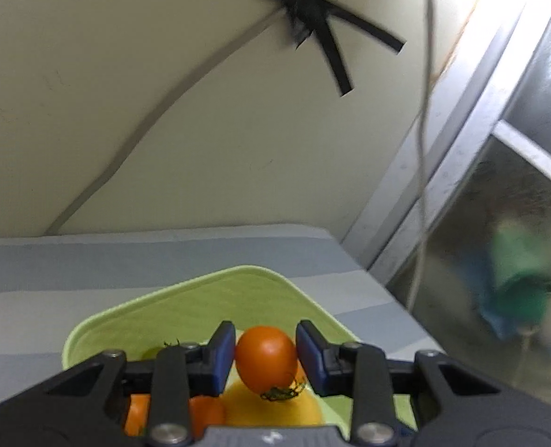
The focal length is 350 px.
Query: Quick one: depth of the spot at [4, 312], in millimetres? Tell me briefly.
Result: The camera sees the spot at [4, 312] at a depth of 184 mm.
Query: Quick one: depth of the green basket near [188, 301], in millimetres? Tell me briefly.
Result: The camera sees the green basket near [188, 301] at a depth of 214 mm.
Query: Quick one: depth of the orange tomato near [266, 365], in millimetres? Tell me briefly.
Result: The camera sees the orange tomato near [266, 365] at a depth of 133 mm.
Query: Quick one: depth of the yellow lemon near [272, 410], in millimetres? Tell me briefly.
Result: The camera sees the yellow lemon near [272, 410] at a depth of 147 mm.
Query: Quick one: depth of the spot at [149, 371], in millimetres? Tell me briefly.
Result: The camera sees the spot at [149, 371] at a depth of 88 mm.
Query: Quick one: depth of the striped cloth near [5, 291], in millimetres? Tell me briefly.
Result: The camera sees the striped cloth near [5, 291] at a depth of 198 mm.
